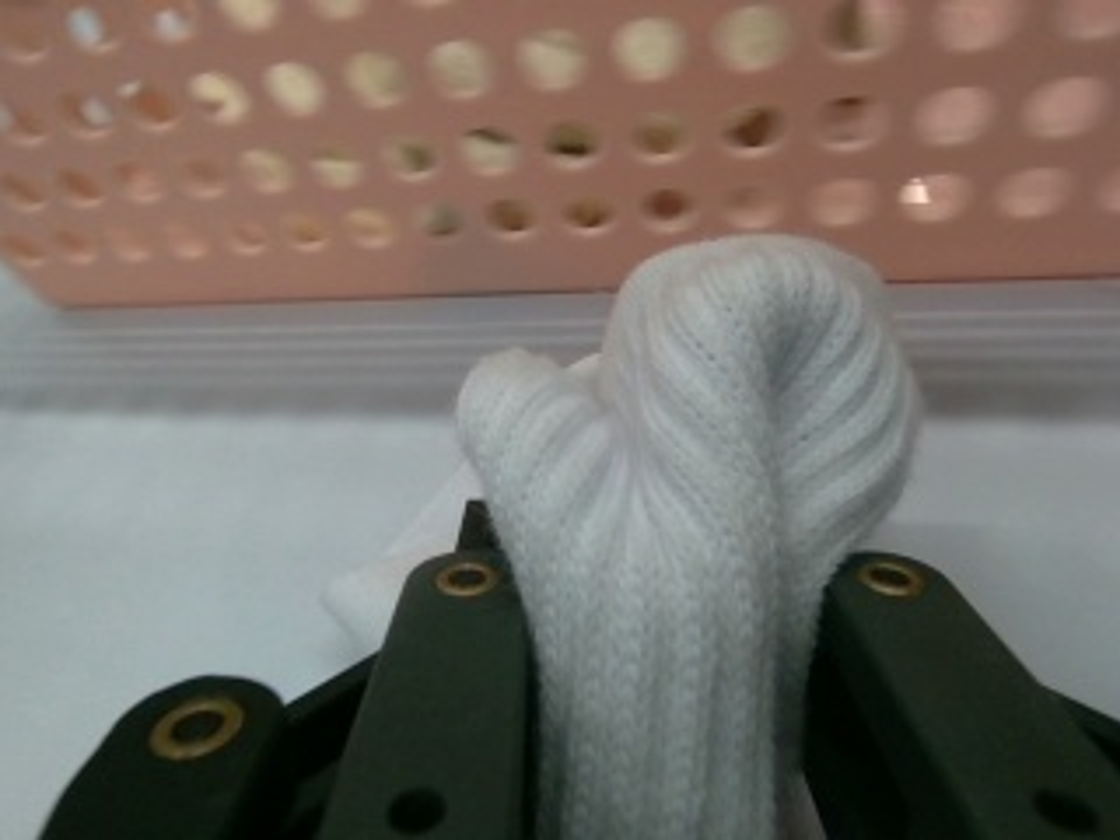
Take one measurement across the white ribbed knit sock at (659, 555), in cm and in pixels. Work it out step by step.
Physical size ≈ 4.1 cm
Edges: (519, 583), (887, 510)
Size in the image = √((887 − 519)² + (583 − 510)²) = 375 px
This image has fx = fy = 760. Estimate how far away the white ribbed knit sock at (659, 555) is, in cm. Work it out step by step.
Depth = focal length × physical size ÷ size in the image = 760 × 4.1 ÷ 375 = 8.3 cm
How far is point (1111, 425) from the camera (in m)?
0.120
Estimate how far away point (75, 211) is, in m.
0.161
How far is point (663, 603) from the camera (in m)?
0.070
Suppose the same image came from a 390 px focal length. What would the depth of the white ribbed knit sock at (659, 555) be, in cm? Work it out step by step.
Depth = focal length × physical size ÷ size in the image = 390 × 4.1 ÷ 375 = 4.3 cm
